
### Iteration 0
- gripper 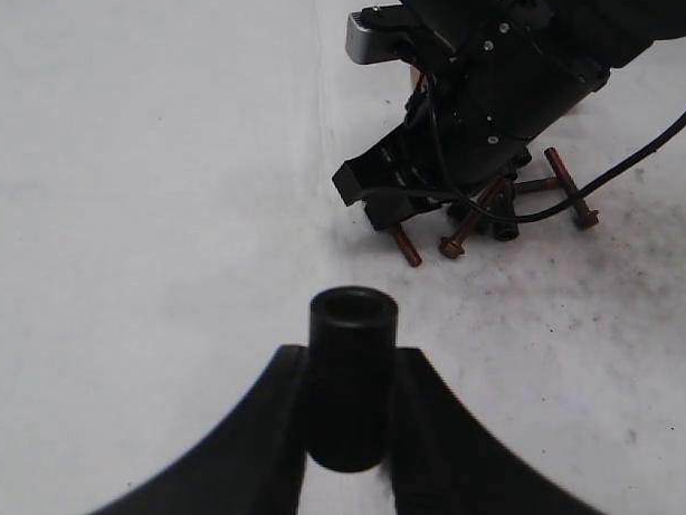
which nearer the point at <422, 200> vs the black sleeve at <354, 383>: the black sleeve at <354, 383>
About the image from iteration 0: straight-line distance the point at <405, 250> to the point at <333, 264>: 2.1 inches

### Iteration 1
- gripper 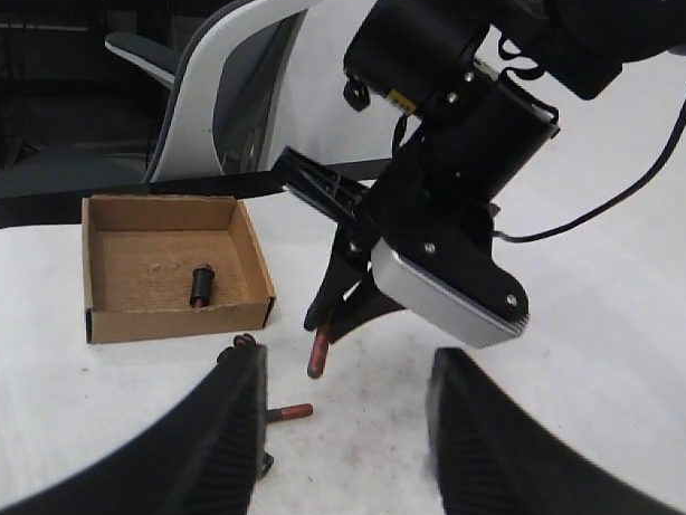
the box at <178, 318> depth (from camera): 18.4 inches

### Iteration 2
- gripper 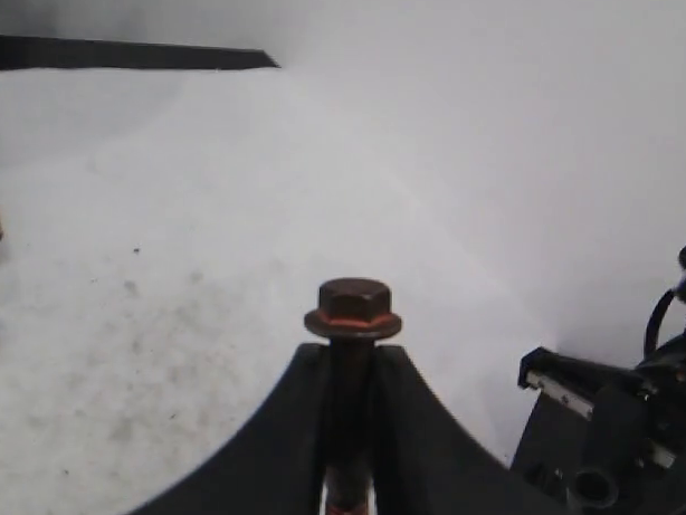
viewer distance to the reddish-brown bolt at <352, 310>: 4.4 inches
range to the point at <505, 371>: 25.9 inches
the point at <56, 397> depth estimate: 13.6 inches
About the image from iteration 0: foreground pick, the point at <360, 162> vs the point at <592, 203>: the point at <360, 162>
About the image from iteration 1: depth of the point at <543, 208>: 33.6 inches

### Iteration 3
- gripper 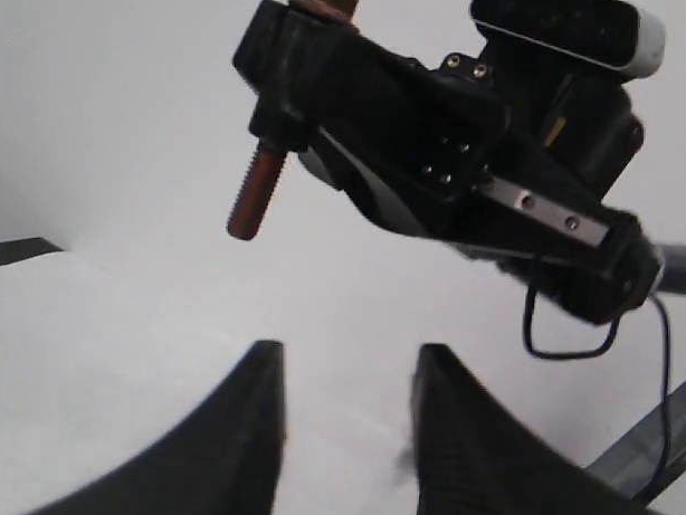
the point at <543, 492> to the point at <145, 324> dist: 27.2 inches
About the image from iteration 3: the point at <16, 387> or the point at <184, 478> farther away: the point at <16, 387>
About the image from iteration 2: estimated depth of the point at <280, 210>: 24.4 inches
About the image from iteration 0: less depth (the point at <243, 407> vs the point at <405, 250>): the point at <243, 407>
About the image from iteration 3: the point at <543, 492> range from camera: 2.7 inches
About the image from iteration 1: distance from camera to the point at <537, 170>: 35.5 inches
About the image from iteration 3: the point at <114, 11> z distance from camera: 28.0 inches
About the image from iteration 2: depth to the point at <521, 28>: 26.1 inches
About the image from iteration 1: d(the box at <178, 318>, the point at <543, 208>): 23.8 inches
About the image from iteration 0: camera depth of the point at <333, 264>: 15.4 inches
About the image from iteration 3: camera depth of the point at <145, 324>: 27.6 inches
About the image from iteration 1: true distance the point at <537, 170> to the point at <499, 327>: 28.9 inches
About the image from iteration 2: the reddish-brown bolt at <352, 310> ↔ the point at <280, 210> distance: 20.3 inches
